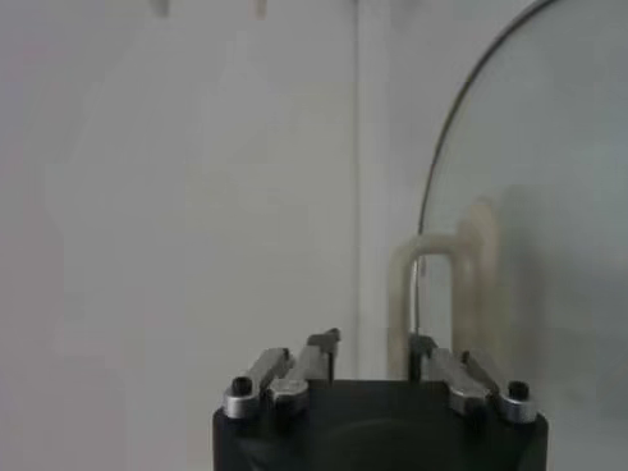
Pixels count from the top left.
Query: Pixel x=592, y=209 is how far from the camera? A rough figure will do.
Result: 16 centimetres
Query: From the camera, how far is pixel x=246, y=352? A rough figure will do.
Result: 57 centimetres
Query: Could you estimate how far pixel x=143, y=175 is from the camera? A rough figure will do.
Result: 56 centimetres
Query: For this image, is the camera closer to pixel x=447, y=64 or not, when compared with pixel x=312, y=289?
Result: yes
